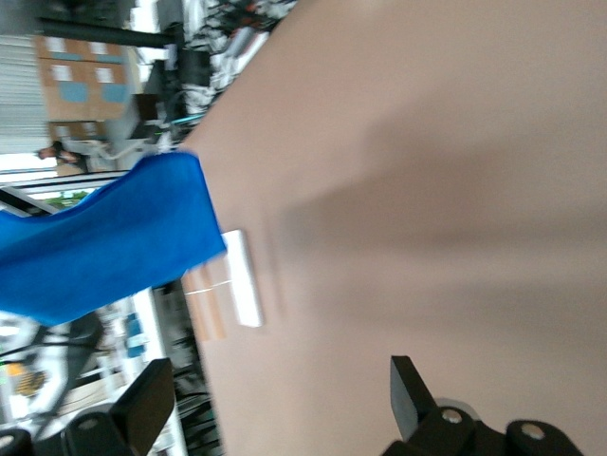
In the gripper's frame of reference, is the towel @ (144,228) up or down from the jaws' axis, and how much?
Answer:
Up: 3.8 centimetres
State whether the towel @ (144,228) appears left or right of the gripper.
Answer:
Left
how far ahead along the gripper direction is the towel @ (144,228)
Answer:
20.5 centimetres
